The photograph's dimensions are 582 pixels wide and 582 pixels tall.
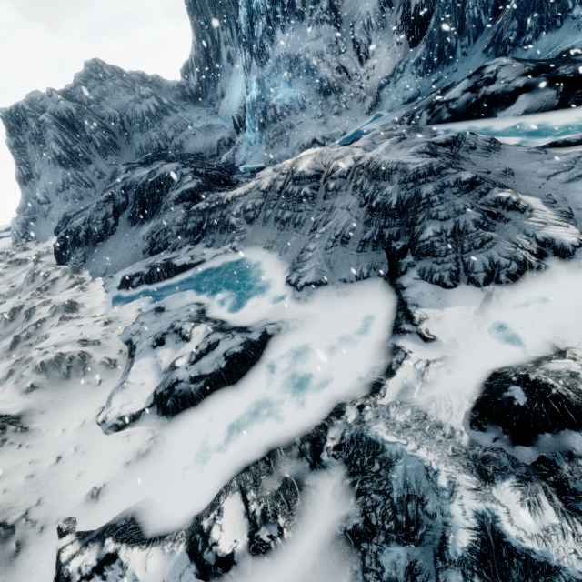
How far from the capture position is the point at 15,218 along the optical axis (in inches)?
1067

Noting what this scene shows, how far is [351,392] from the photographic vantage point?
4.54m

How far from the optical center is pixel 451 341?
4.52m

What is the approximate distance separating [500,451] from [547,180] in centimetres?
595

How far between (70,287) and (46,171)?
23073 mm

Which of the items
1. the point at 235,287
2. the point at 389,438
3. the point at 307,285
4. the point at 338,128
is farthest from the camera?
the point at 338,128

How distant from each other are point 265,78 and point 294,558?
22843mm

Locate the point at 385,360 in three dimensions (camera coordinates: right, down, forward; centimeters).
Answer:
(152, 112, 469)

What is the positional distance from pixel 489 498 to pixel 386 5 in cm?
2492

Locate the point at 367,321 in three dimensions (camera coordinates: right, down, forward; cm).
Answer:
(151, 60, 571)

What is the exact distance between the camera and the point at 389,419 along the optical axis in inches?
145

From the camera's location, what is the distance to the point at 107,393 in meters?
6.72

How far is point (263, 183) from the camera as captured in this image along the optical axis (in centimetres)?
1110

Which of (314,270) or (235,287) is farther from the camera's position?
(235,287)

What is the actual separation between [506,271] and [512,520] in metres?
3.71

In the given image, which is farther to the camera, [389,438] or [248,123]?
[248,123]

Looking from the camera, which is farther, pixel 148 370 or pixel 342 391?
pixel 148 370

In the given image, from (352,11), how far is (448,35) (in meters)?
8.81

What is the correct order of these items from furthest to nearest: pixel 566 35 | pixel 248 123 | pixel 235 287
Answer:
pixel 248 123 > pixel 566 35 > pixel 235 287

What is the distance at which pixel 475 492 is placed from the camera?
2.80m

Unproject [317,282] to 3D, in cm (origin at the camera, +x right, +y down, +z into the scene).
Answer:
(62, -20, 672)

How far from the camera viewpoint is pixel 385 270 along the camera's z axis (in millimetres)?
6141

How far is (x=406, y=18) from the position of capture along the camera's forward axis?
52.3 feet
